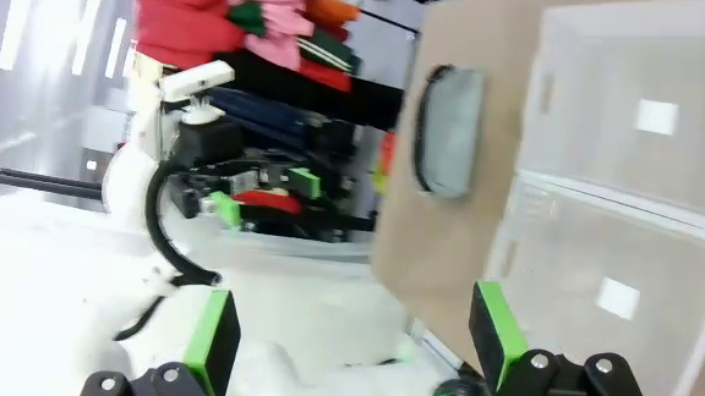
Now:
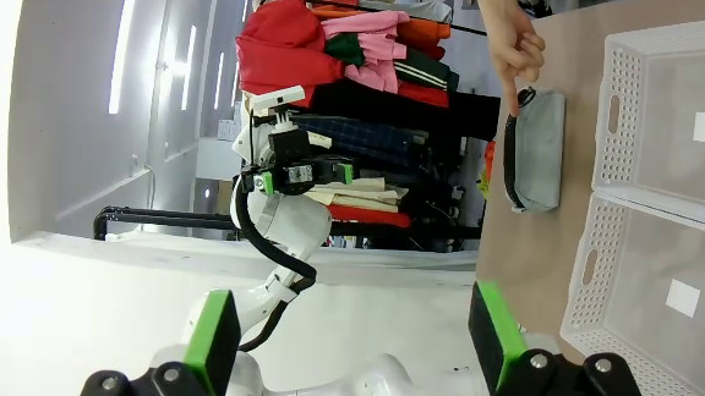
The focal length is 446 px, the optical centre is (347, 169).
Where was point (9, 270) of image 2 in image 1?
out of view
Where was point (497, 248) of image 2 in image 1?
[400, 235]
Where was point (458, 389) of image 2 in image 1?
[352, 387]
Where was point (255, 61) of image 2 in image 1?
[153, 21]
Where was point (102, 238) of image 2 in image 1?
out of view
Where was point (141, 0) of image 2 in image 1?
out of view
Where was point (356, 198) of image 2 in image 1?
hidden
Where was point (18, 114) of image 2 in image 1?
out of view
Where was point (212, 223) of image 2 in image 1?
[92, 192]
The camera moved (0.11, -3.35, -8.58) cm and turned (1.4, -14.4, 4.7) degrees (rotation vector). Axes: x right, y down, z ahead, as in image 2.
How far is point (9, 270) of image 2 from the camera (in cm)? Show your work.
In image 1: out of view, so can't triangulate
Estimated depth ≈ 161.2 cm
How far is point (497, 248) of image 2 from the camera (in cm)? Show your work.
In image 1: (400, 235)
Lens distortion: too large to triangulate
Estimated depth ≈ 90.9 cm
